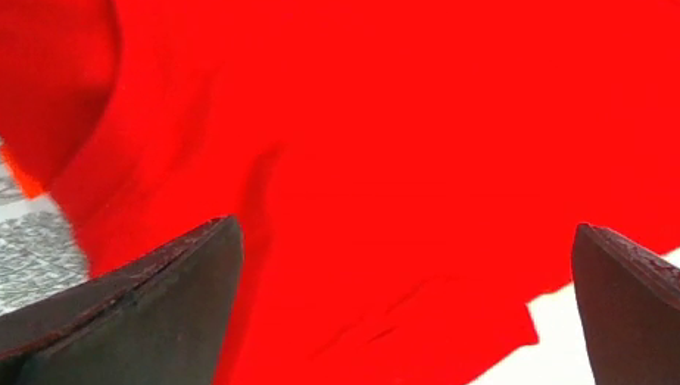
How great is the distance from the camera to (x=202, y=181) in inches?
11.54

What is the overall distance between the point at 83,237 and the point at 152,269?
182 millimetres

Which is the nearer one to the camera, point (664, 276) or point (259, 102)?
point (664, 276)

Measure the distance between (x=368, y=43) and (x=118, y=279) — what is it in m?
0.23

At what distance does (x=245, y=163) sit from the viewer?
0.983 ft

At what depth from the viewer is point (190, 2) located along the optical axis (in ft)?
0.94

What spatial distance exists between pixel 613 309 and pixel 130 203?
21.8 centimetres

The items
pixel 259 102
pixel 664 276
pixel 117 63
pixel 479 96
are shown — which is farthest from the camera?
pixel 479 96

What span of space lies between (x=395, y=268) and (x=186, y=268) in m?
0.21

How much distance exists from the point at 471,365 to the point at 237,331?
0.13 meters

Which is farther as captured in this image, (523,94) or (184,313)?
(523,94)

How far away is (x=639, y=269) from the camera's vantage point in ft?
0.34

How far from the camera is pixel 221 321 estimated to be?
0.14m

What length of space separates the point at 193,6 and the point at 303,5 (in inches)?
2.03

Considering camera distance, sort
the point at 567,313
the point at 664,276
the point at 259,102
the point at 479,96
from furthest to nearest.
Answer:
1. the point at 567,313
2. the point at 479,96
3. the point at 259,102
4. the point at 664,276

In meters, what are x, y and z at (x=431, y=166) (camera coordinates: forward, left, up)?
(0.331, -0.049, 0.014)

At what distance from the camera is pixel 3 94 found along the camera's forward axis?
0.887 feet

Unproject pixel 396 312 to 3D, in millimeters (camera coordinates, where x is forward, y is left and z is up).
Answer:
(327, -30, -61)

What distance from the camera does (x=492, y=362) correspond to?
13.73 inches

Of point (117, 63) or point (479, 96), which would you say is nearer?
point (117, 63)

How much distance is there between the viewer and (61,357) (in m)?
0.08

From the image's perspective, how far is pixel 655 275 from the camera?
0.10 meters

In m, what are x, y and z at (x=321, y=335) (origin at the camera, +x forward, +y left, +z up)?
(0.320, 0.008, -0.071)
